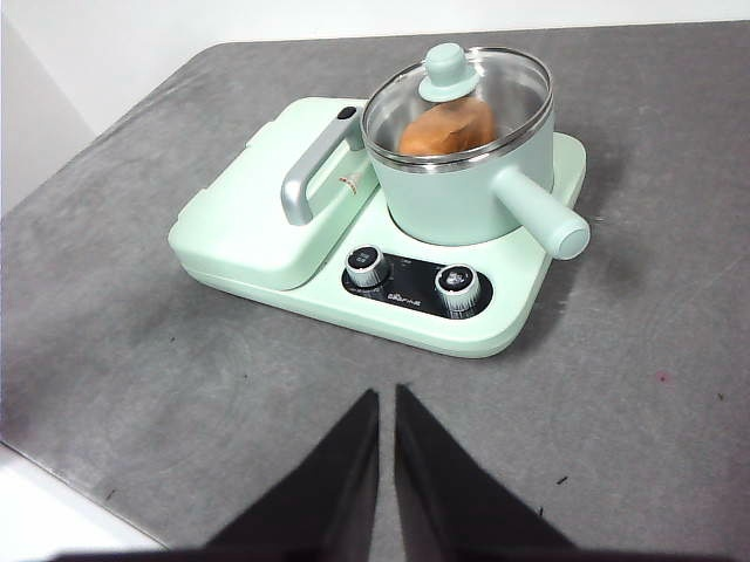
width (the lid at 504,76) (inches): 3.5
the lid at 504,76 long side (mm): 153
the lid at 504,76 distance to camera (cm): 45.0
